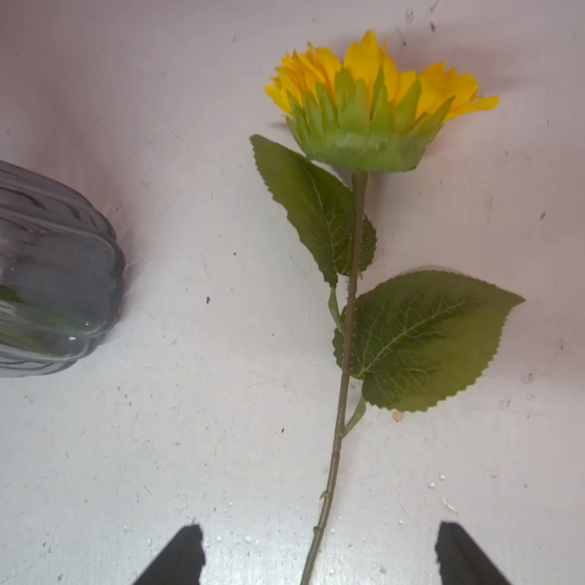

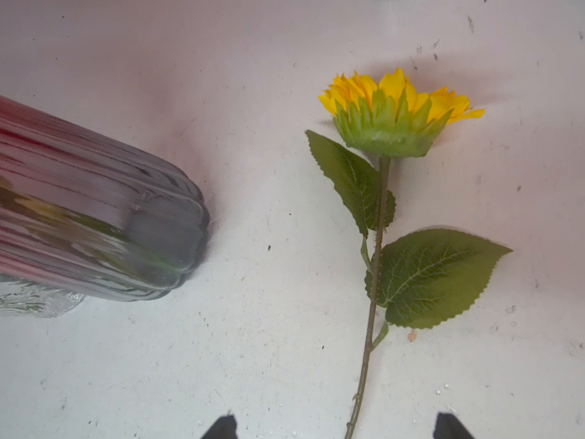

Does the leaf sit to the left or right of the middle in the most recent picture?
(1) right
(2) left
(1) right

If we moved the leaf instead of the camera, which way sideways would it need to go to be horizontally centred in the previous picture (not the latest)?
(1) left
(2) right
(1) left

